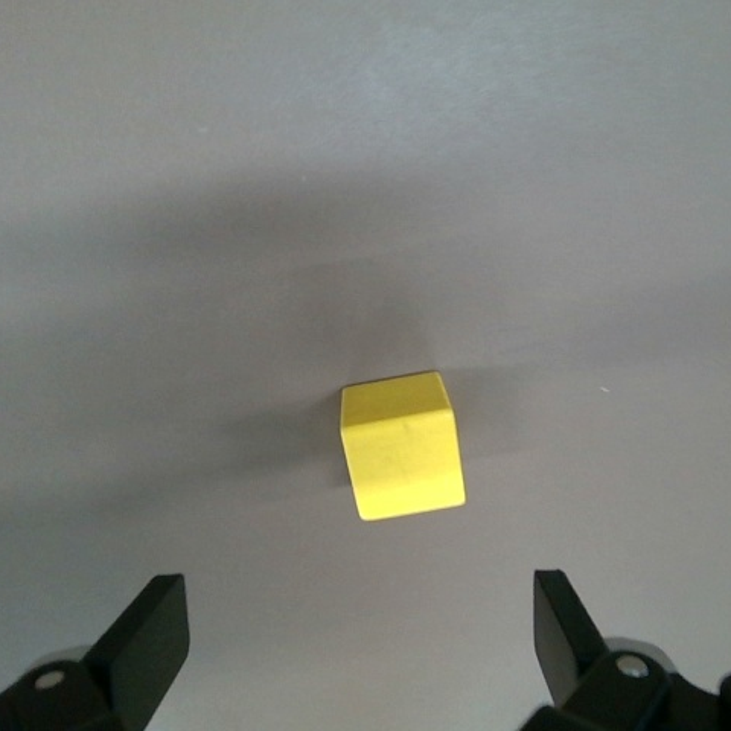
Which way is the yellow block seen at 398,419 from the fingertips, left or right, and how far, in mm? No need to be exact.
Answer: right: 11
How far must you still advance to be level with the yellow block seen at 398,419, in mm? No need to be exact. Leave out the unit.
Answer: 97
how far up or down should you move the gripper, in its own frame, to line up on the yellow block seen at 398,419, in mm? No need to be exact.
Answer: up: 26
